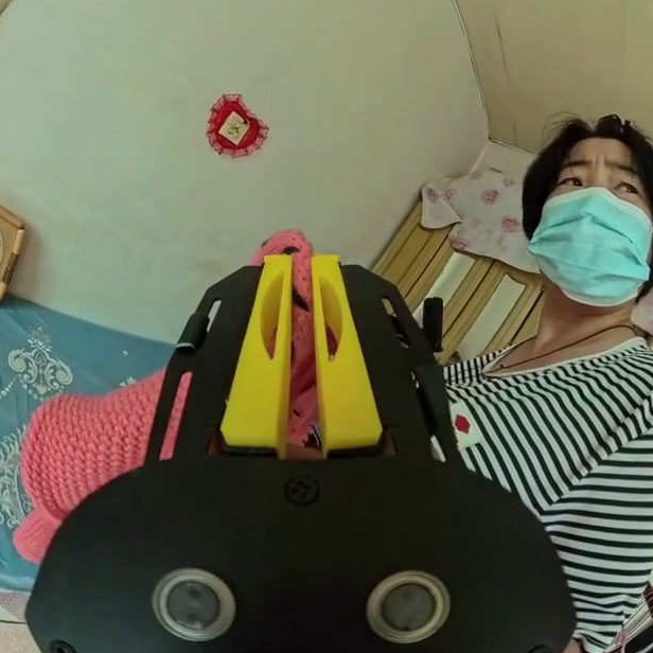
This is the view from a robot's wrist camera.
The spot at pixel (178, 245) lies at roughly 121.9 cm from the camera.
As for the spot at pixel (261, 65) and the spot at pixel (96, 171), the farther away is the spot at pixel (261, 65).
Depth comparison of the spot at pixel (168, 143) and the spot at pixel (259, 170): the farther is the spot at pixel (259, 170).
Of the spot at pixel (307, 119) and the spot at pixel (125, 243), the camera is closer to the spot at pixel (125, 243).
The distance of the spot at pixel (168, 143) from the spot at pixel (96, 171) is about 30.8 cm.
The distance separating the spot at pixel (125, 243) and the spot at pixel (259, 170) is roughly 71.0 cm.
